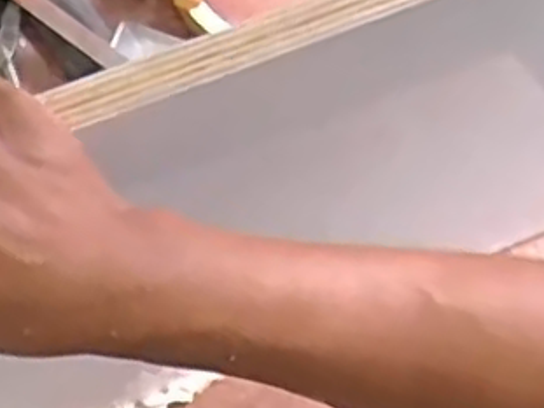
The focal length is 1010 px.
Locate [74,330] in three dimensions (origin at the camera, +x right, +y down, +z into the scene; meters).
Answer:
(-0.069, 0.044, 0.346)

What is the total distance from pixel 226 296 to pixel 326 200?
53.2 centimetres

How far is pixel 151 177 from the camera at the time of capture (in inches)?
34.92

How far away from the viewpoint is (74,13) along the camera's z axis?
2.667 feet

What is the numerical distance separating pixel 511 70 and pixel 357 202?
18.8 cm

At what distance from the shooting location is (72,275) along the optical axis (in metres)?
0.34

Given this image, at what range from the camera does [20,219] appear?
34.4 centimetres

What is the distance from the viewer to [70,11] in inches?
32.02

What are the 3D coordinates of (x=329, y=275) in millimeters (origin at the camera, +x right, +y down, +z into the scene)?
(21, 26, 383)

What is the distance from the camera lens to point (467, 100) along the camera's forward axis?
2.589ft

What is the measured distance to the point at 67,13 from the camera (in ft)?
2.59

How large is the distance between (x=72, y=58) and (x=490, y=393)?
0.50m

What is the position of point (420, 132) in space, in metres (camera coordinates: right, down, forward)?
(0.116, -0.058, 0.824)

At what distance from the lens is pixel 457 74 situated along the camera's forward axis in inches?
30.37

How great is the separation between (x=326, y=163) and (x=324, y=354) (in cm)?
50.0

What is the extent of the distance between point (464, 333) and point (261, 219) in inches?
20.84

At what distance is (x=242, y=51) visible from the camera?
1.344ft

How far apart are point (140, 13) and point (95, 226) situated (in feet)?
1.60
